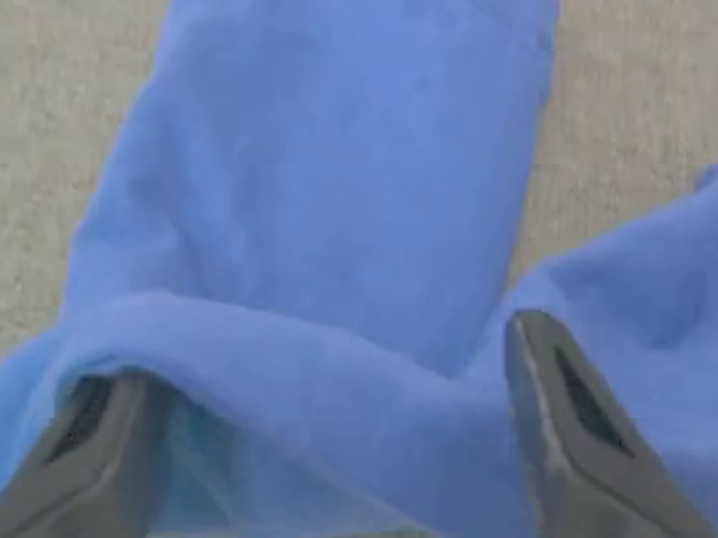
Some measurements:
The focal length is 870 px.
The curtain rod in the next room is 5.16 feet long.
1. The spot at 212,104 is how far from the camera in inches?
approximately 8.4 in
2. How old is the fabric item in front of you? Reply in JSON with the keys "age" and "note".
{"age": null, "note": "The age of the fabric can't be told from the photo."}
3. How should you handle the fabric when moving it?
Grip it gently but securely near an edge and lift slowly so that it doesn't bunch up or slip.
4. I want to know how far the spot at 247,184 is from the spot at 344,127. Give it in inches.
approximately 1.2 in
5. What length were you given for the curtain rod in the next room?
The curtain rod in the next room is 5.16 feet long.
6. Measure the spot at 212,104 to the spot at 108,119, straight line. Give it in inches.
approximately 1.1 in
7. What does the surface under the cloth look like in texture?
It has a speckled, slightly streaky look, a bit like coarse woven fabric.
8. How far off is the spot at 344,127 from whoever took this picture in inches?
approximately 8.7 in
